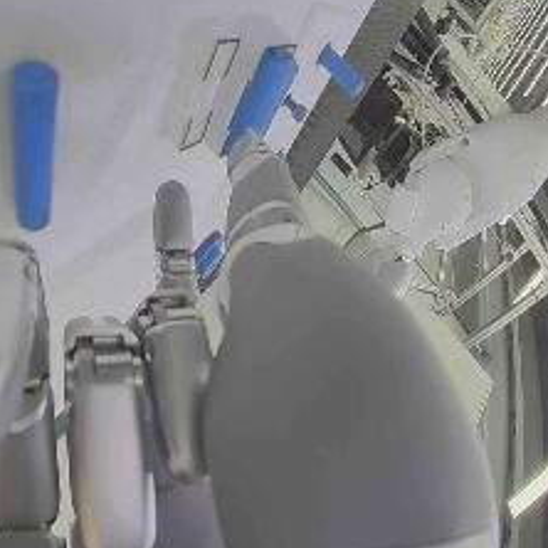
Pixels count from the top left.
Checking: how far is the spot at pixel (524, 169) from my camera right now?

roughly 378 millimetres

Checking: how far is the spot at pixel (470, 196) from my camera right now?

roughly 390 millimetres

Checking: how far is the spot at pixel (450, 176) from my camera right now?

roughly 392 millimetres

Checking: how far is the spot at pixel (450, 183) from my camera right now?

roughly 391 millimetres

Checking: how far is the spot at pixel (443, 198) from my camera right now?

roughly 395 millimetres

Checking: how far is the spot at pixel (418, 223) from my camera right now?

roughly 408 millimetres

